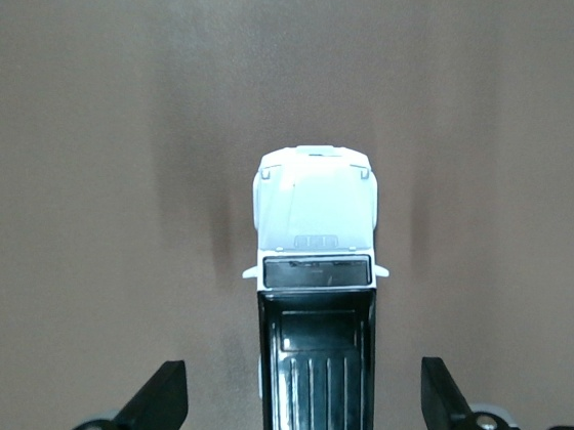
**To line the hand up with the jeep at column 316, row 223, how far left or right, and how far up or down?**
0.2 inches right and 2.4 inches up.

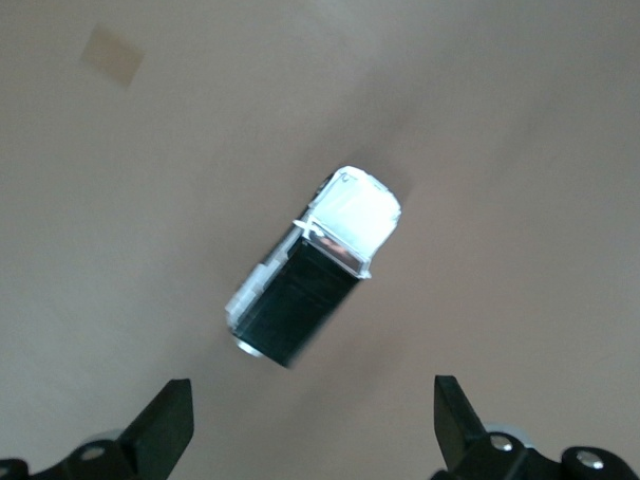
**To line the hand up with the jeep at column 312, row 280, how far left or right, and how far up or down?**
0.3 inches left and 1.0 inches up.

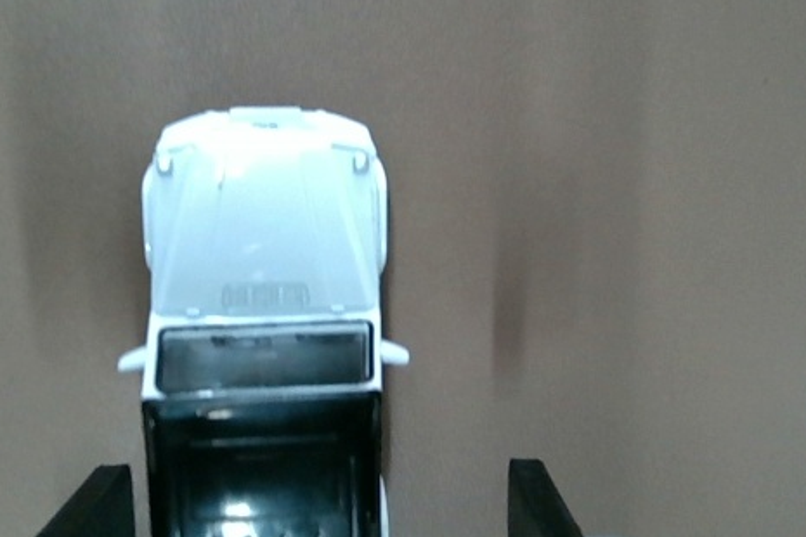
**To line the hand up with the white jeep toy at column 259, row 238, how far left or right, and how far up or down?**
0.4 inches left and 2.4 inches up.

